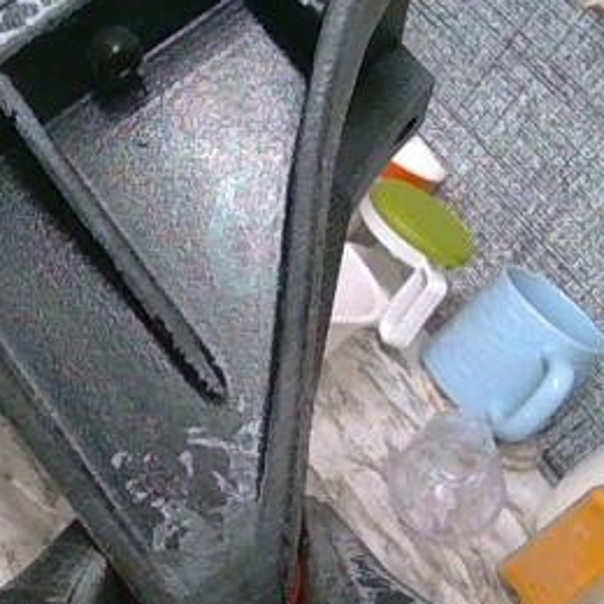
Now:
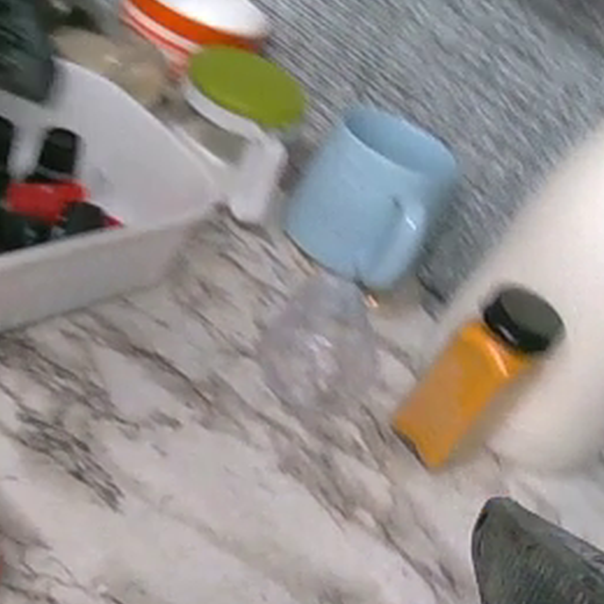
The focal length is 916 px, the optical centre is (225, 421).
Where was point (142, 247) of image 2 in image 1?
hidden
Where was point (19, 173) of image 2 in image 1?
hidden
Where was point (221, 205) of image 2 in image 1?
[371, 325]
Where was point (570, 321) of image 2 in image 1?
out of view
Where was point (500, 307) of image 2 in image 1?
out of view
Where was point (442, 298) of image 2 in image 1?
[555, 468]
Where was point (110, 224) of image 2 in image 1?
hidden
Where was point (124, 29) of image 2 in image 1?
hidden
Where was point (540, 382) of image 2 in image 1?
out of view
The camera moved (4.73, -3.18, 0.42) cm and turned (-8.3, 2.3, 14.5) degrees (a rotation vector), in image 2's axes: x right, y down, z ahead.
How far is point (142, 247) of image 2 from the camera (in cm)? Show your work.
Match in image 1: hidden, so can't triangulate
Depth ≈ 49.1 cm
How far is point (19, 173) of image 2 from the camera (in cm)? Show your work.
Match in image 1: hidden, so can't triangulate
Depth ≈ 57.6 cm
